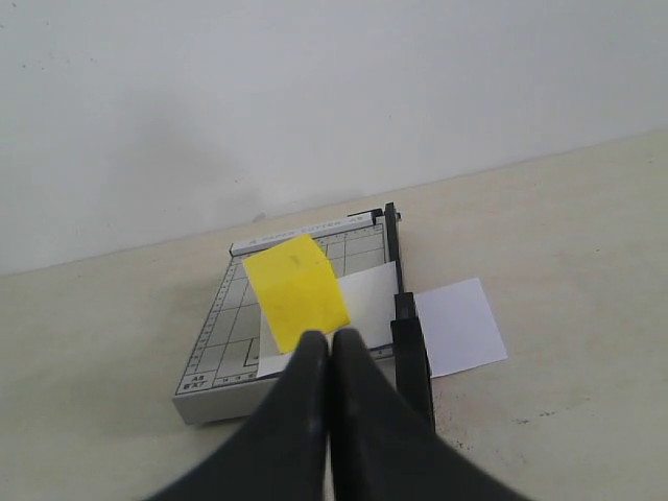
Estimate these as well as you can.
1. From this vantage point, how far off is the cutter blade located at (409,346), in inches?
13.0 in
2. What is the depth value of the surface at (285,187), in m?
0.707 m
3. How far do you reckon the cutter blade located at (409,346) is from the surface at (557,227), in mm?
264 mm
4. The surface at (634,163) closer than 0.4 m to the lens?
no
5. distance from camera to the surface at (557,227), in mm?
513 mm
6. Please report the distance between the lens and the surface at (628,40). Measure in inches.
22.7 in
